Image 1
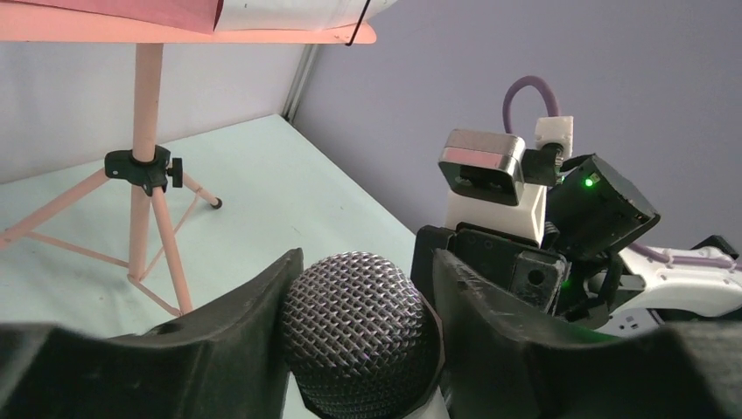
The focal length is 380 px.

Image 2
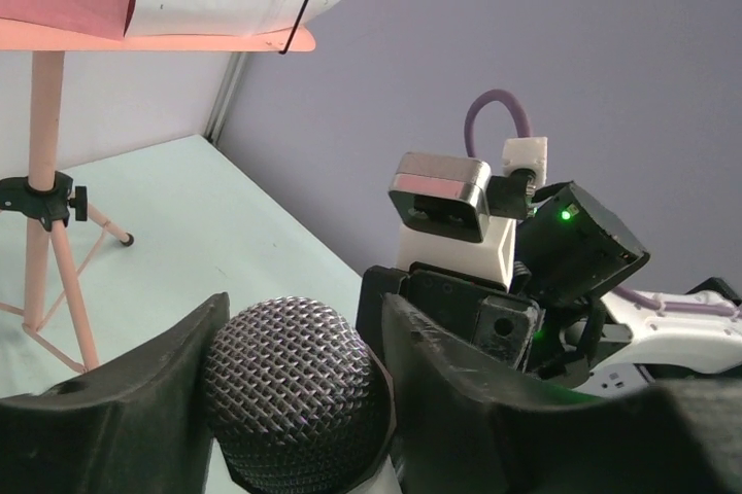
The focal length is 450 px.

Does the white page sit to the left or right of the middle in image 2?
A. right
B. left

B

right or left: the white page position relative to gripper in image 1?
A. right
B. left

B

